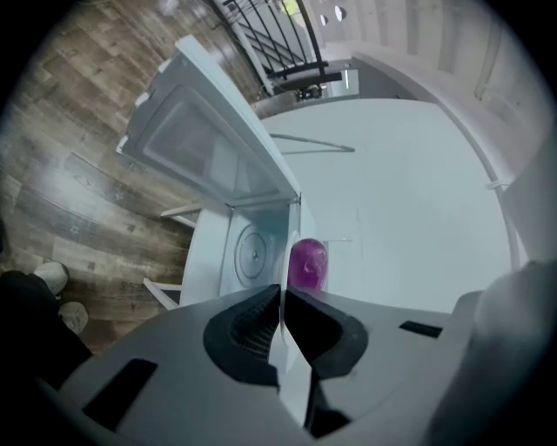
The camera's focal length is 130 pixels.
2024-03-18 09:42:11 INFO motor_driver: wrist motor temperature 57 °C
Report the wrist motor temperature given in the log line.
57 °C
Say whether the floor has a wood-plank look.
Yes, the floor has a wood-plank look.
Depth of the point at (349, 260) from the viewer? Answer in cm.
53.5 cm.
Is the point at (385, 196) located more distant from the camera compared to the point at (191, 279)?
Yes.
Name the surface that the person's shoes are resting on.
The wood-look floor.
What distance separates the turntable at (251, 254) from the camera? Answer in cm.
46.5 cm.
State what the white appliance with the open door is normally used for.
It is normally used for heating food.
